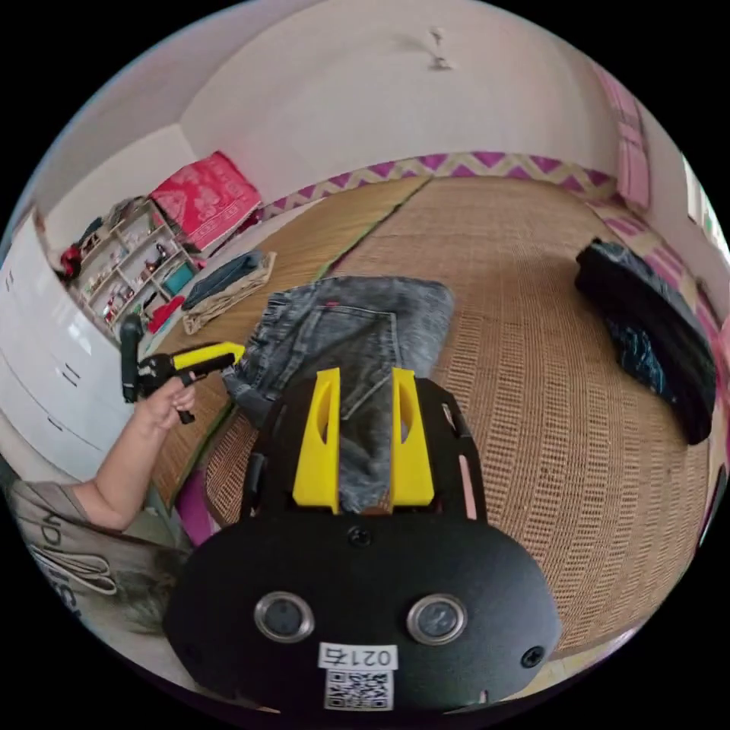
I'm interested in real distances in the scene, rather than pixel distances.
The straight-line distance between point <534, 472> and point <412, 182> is 206.5 centimeters.
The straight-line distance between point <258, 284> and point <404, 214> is 82.7 centimeters.
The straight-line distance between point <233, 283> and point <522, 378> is 120.5 centimeters.
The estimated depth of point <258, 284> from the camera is 89.0 centimeters.
